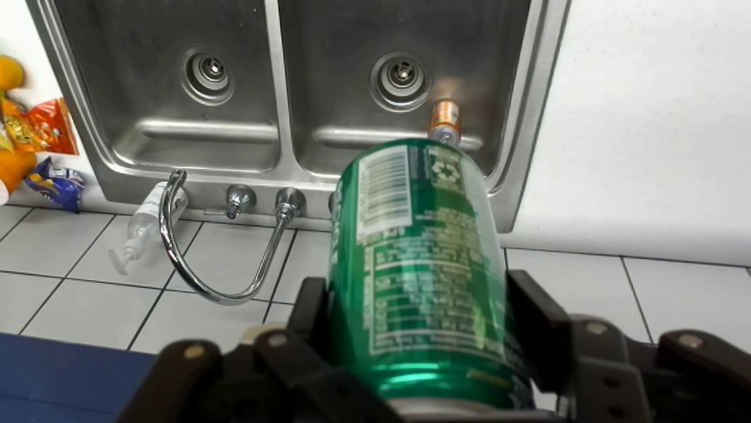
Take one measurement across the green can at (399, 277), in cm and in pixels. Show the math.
Physical size ≈ 5.1 cm
Edges: (329, 283), (504, 270)
Apparent size = sqrt((504 - 329)^2 + (283 - 270)^2) = 175 px
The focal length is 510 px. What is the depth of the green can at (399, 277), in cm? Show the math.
Depth = focal length * physical size / apparent size = 510 * 5.1 / 175 = 14.9 cm
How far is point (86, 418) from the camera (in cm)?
33.2
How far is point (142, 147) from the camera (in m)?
1.042
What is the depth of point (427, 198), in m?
0.154
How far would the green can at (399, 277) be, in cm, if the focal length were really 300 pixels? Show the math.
Depth = focal length * physical size / apparent size = 300 * 5.1 / 175 = 8.7 cm
